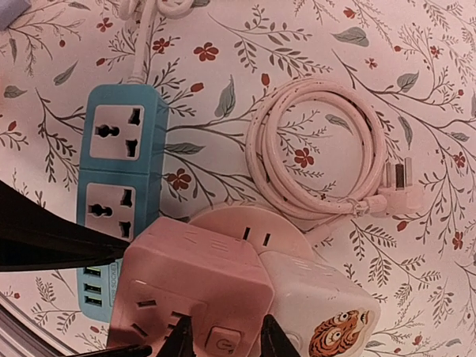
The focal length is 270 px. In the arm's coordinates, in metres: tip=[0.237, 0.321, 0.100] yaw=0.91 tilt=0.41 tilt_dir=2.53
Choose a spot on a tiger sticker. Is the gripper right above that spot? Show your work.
Tiger sticker: pixel (339, 334)
Spot straight below the gripper: (227, 326)
Offset right in the picture ≈ 0.051 m
Offset up in the picture ≈ -0.015 m
Picture right, in the arm's axes = (cos(yaw), sin(yaw)) = (cos(0.91), sin(0.91)) = (0.614, 0.790)
Picture up, in the arm's axes = (-sin(yaw), cos(yaw)) = (-0.790, 0.614)
Move = offset right · picture right + offset up · picture up = 0.051 · (0.614, 0.790) + (-0.015) · (-0.790, 0.614) = (0.043, 0.031) m
New position = tip + move = (0.237, 0.321) + (0.043, 0.031) = (0.280, 0.352) m
Distance to move = √(0.043² + 0.031²) = 0.053 m
Lined up (within 0.02 m)? 0.053 ≥ 0.02, so no
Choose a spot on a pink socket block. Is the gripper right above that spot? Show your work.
Pink socket block: pixel (183, 269)
Spot straight below the gripper: (227, 326)
Offset right in the picture ≈ -0.015 m
Offset up in the picture ≈ 0.024 m
Picture right, in the arm's axes = (cos(yaw), sin(yaw)) = (cos(0.91), sin(0.91)) = (0.614, 0.790)
Picture up, in the arm's axes = (-sin(yaw), cos(yaw)) = (-0.790, 0.614)
Move = offset right · picture right + offset up · picture up = -0.015 · (0.614, 0.790) + 0.024 · (-0.790, 0.614) = (-0.028, 0.003) m
New position = tip + move = (0.237, 0.321) + (-0.028, 0.003) = (0.209, 0.324) m
Distance to move = √((-0.028)² + 0.003²) = 0.028 m
Lined up (within 0.02 m)? 0.028 ≥ 0.02, so no
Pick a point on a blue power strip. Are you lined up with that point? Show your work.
Blue power strip: pixel (126, 115)
Spot straight below the gripper: (227, 326)
Offset right in the picture ≈ -0.059 m
Offset up in the picture ≈ 0.097 m
Picture right, in the arm's axes = (cos(yaw), sin(yaw)) = (cos(0.91), sin(0.91)) = (0.614, 0.790)
Picture up, in the arm's axes = (-sin(yaw), cos(yaw)) = (-0.790, 0.614)
Move = offset right · picture right + offset up · picture up = -0.059 · (0.614, 0.790) + 0.097 · (-0.790, 0.614) = (-0.113, 0.013) m
New position = tip + move = (0.237, 0.321) + (-0.113, 0.013) = (0.124, 0.334) m
Distance to move = √((-0.113)² + 0.013²) = 0.114 m
Lined up (within 0.02 m)? 0.114 ≥ 0.02, so no
